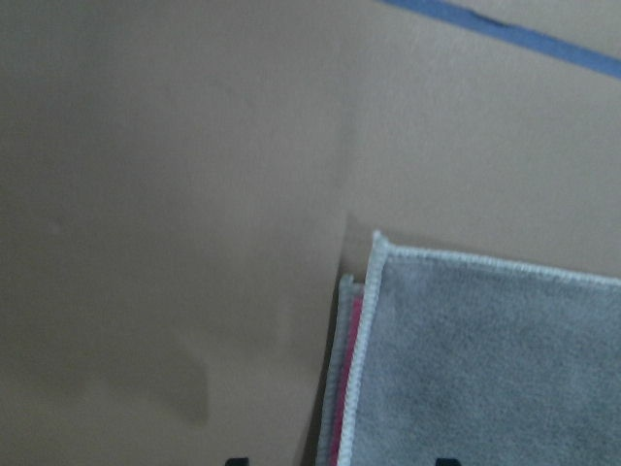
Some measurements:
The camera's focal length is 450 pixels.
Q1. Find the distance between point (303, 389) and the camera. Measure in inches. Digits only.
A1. 7.4

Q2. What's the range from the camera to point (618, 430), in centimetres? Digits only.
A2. 20.5

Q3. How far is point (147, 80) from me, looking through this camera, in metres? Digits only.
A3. 0.184

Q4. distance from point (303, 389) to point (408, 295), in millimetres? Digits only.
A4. 59

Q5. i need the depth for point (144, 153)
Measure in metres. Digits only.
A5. 0.182

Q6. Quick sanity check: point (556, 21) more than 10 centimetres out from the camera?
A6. yes

